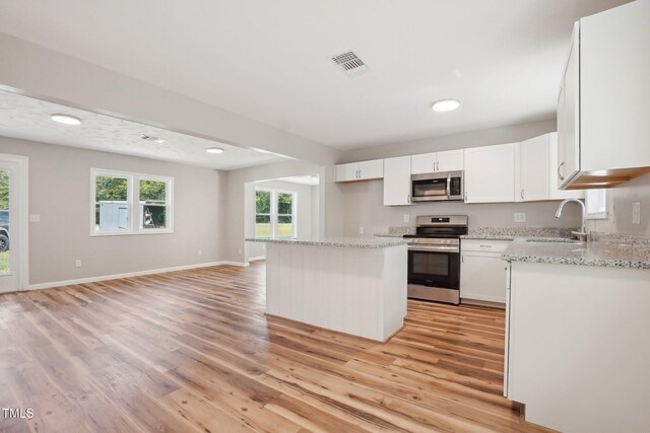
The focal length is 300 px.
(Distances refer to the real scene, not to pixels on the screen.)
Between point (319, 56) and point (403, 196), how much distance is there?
9.01 ft

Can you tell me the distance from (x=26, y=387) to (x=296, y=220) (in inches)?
319

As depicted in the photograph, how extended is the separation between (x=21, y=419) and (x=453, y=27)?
3631 millimetres

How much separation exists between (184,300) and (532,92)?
4934 millimetres

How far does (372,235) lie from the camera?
5.28 m

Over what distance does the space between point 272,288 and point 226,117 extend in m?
2.12

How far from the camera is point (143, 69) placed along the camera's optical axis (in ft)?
8.58

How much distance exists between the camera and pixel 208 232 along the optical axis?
754cm

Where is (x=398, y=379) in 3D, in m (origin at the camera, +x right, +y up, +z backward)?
(0.52, -1.16, -2.11)

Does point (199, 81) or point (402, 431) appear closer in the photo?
point (402, 431)

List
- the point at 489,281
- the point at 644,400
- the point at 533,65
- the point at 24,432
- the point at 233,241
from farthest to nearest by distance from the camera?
the point at 233,241 → the point at 489,281 → the point at 533,65 → the point at 24,432 → the point at 644,400

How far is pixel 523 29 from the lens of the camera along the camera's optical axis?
80.9 inches

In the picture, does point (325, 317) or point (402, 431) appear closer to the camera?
point (402, 431)

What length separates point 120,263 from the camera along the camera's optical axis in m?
5.94

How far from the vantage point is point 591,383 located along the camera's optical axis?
1.46m

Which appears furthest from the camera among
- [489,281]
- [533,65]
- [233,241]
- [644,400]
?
[233,241]

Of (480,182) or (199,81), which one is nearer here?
(199,81)

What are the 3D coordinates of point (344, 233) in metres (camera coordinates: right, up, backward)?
(0.37, -0.33, -5.63)

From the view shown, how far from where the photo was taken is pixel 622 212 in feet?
6.77

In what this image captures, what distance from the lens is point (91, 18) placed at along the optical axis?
198 centimetres

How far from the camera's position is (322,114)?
3.70m

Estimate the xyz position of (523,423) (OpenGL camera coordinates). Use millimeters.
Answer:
(1096, -1143, -1646)

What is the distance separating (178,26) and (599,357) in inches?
123
